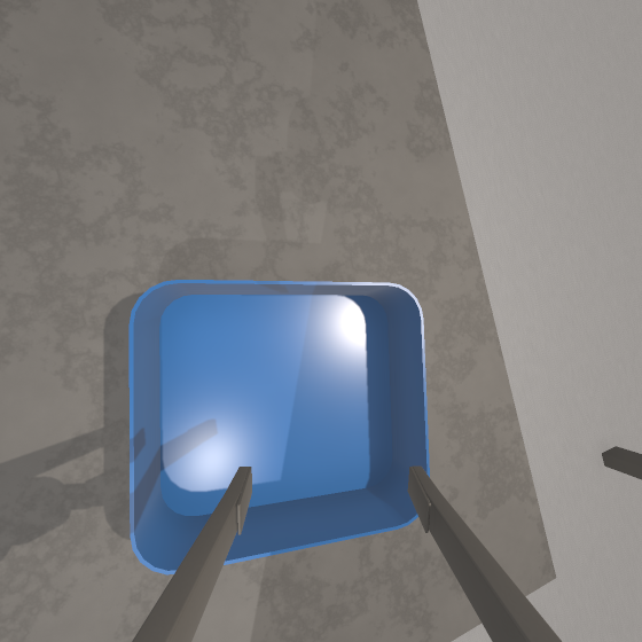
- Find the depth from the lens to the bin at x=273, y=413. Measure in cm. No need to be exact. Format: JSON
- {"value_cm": 31}
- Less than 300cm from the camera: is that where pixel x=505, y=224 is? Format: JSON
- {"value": true}
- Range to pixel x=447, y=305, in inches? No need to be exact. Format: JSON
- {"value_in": 15}
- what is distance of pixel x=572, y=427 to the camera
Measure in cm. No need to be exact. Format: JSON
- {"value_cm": 150}
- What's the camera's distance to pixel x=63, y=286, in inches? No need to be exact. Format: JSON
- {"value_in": 11}
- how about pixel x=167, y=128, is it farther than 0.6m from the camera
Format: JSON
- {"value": false}
